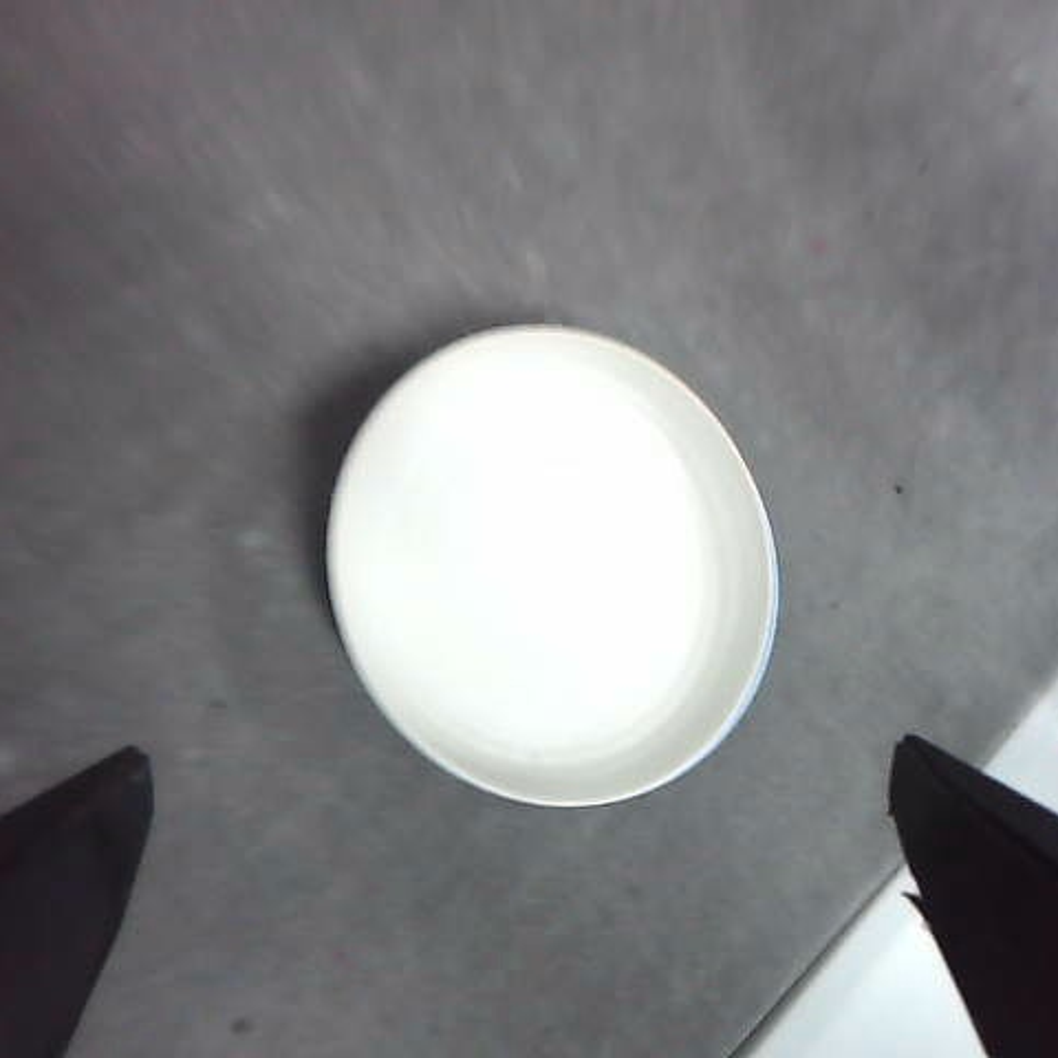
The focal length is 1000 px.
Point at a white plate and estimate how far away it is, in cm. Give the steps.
Position in the image: (556, 571)
Endpoints: (443, 352), (659, 783)
Span in pixels = √((659 − 443)² + (783 − 352)²) = 482 px
Physical span ≈ 20.5 cm
Depth = focal length × physical span ÷ span in pixels = 1000 × 20.5 ÷ 482 = 42.5 cm
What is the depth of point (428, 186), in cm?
47.2
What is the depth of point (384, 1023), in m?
0.398
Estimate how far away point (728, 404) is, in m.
0.497
